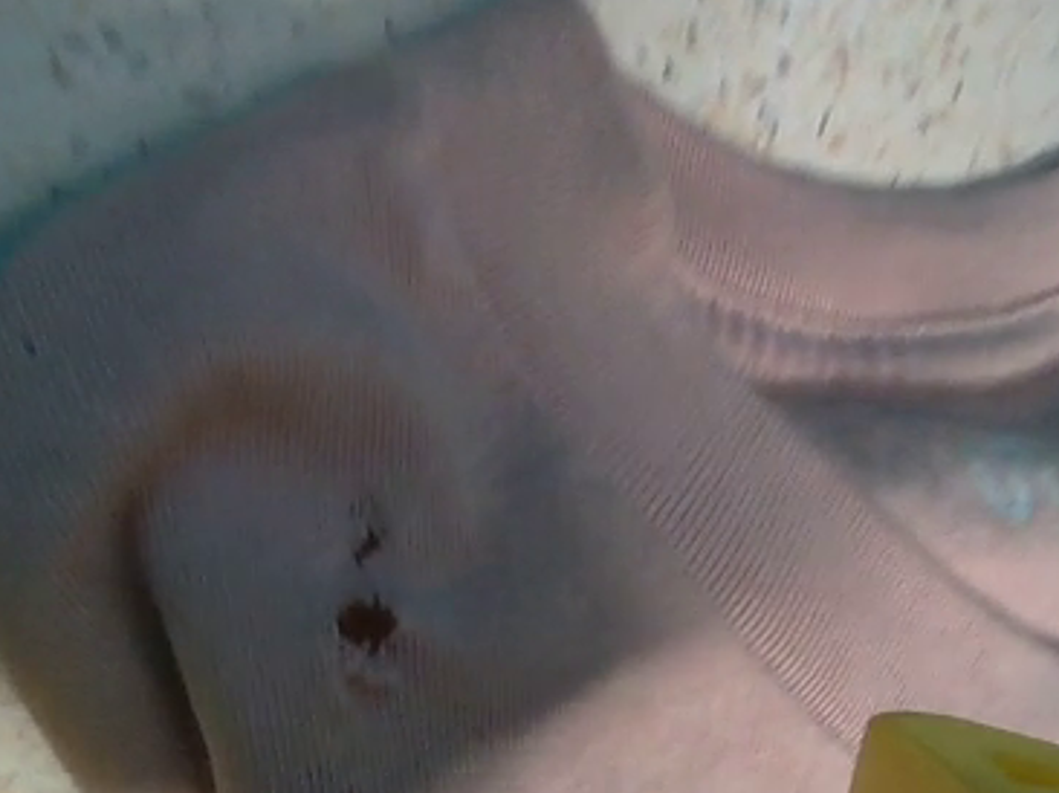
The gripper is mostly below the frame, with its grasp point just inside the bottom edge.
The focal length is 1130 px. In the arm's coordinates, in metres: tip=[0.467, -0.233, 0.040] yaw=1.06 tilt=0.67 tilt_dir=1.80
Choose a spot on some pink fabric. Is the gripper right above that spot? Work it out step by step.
Pink fabric: pixel (452, 487)
Going straight down, the gripper lands at: (380, 754)
Offset right in the picture: about 0.012 m
Offset up in the picture: about 0.021 m
Picture right, in the arm's axes = (cos(yaw), sin(yaw)) = (cos(1.06), sin(1.06)) = (0.489, 0.872)
Picture up, in the arm's axes = (-sin(yaw), cos(yaw)) = (-0.872, 0.489)
Move = offset right * picture right + offset up * picture up = 0.012 * (0.489, 0.872) + 0.021 * (-0.872, 0.489) = (-0.012, 0.021) m
Goal = tip + move = (0.467, -0.233) + (-0.012, 0.021) = (0.455, -0.212) m
Distance to move = sqrt((-0.012)^2 + 0.021^2) = 0.024 m
Lined up (within 0.02 m)? 0.024 >= 0.02, so no
